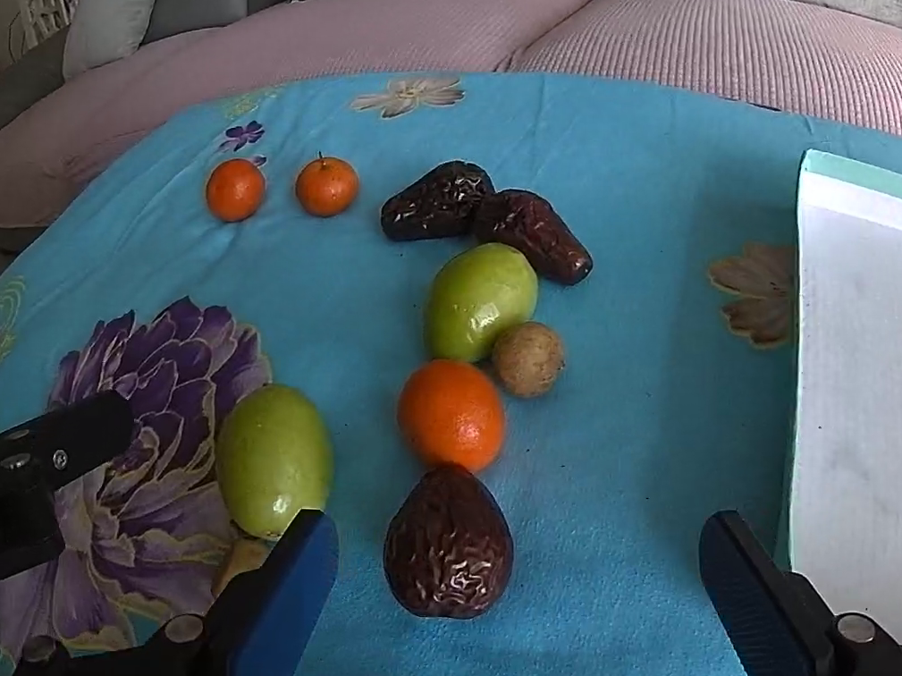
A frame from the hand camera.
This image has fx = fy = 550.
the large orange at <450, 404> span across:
0.03 m
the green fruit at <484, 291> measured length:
0.05 m
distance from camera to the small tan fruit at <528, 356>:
0.18 m
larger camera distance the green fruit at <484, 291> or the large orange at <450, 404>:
the green fruit
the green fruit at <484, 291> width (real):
0.03 m
